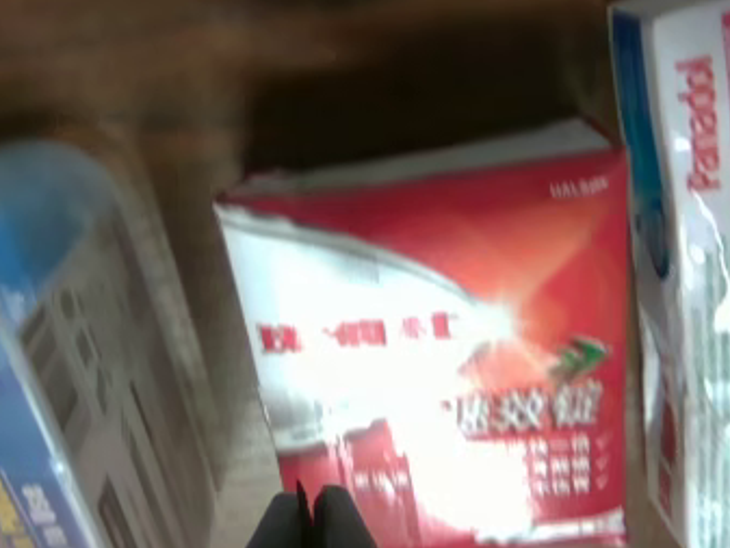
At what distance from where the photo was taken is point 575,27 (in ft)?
0.455

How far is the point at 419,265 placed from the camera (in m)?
0.124

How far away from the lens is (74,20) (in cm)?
13.6

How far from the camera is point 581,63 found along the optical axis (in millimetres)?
141

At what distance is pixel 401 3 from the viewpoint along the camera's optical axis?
13.6 centimetres

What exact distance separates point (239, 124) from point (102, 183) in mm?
33

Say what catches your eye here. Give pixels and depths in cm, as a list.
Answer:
- red box (434, 347): 13.0 cm

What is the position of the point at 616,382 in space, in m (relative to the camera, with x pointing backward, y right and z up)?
(-0.134, 0.046, -0.020)

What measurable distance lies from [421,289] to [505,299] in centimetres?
1.5

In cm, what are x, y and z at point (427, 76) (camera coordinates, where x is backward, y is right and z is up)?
(-14.2, 1.2, 3.9)

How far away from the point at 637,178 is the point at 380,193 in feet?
0.174

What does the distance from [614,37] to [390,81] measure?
42 mm

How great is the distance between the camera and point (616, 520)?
0.147 metres

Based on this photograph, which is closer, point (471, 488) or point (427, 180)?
point (427, 180)

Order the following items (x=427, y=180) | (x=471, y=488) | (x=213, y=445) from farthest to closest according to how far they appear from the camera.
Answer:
(x=213, y=445), (x=471, y=488), (x=427, y=180)

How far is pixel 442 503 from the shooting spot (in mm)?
145

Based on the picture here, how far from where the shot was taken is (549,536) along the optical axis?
148 millimetres

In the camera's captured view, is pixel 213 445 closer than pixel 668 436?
No
